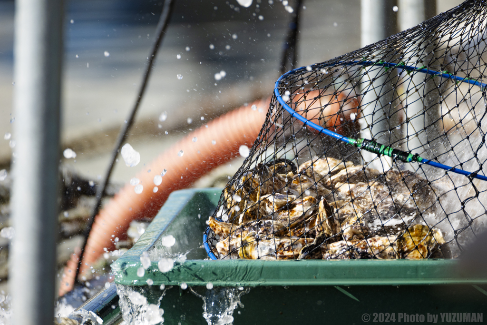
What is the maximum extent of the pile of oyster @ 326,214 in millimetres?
379 mm.
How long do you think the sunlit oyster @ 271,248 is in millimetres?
99 mm.
